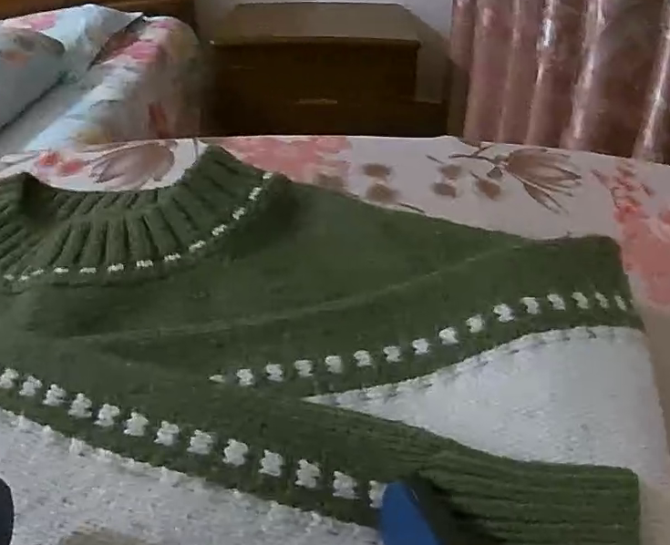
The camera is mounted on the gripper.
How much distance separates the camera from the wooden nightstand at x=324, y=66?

122 cm

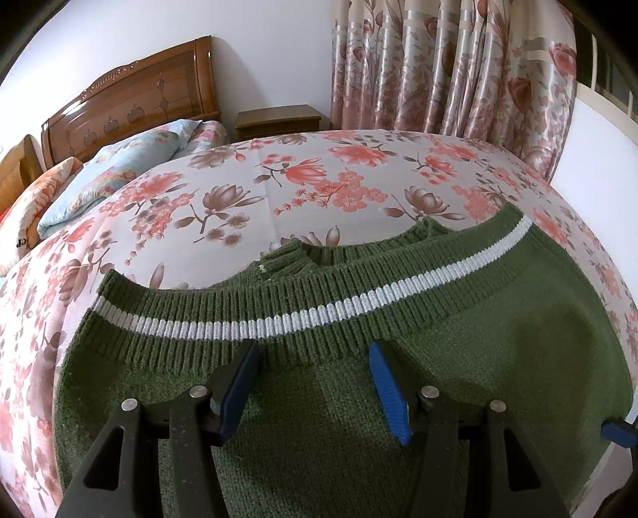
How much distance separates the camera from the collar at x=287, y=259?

15 cm

